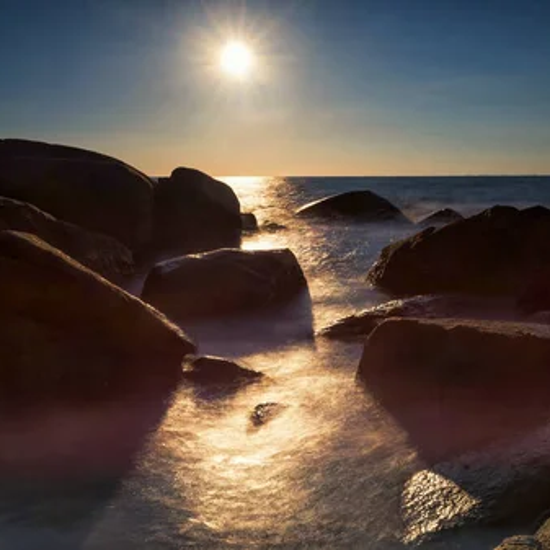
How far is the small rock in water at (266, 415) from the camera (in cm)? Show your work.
Endpoints: (251, 425), (280, 403)
Actual span ≈ 21.8 cm
Span in pixels = √((280 - 251)² + (425 - 403)²) = 36 px
Focal length ≈ 640 px
Depth = focal length · actual span / span in pixels = 640 · 21.8 / 36 = 387.6 cm
